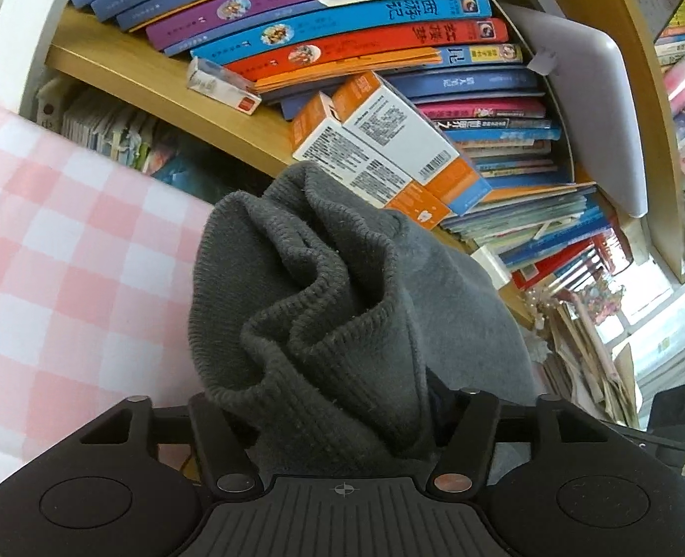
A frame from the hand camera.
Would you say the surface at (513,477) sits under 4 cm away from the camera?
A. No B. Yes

A. No

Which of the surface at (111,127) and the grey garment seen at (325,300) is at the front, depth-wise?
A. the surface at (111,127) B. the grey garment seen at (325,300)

B. the grey garment seen at (325,300)

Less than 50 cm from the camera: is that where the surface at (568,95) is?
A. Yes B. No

A. Yes

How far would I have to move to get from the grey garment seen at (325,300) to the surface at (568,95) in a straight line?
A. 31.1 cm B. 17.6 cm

A. 31.1 cm

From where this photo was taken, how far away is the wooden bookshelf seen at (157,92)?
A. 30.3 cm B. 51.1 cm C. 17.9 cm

C. 17.9 cm

